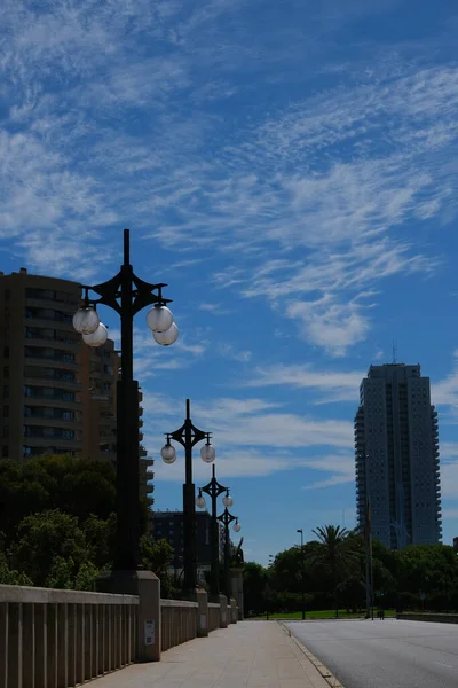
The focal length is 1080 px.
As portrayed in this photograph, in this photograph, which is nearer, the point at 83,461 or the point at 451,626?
the point at 451,626

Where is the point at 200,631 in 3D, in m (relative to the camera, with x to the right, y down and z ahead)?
(-0.93, 9.54, 35.78)

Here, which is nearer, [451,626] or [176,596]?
[176,596]

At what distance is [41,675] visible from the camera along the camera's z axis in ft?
37.1

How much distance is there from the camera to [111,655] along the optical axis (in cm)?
1622

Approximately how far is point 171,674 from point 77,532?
138 ft

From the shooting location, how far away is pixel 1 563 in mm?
46219

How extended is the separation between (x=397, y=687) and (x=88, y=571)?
23114 mm

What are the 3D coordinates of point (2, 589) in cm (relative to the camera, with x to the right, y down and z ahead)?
(-204, 221, 970)

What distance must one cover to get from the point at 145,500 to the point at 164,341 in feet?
196

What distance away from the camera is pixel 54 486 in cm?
7494

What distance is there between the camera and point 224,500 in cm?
4762

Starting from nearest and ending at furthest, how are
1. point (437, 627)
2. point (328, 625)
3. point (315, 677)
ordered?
point (315, 677) → point (437, 627) → point (328, 625)

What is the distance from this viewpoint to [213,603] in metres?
48.9

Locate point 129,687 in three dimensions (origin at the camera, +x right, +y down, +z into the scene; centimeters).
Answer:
(-122, 424, 1329)

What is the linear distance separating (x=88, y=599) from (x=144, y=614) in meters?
5.05

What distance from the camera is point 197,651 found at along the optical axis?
946 inches

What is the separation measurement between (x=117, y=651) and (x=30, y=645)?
6.30 meters

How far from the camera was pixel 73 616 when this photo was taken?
1318cm

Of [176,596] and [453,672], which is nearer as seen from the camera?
[453,672]

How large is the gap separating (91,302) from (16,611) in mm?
8785

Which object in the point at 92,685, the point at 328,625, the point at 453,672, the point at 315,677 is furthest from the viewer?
the point at 328,625

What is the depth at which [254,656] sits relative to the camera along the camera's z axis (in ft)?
75.0
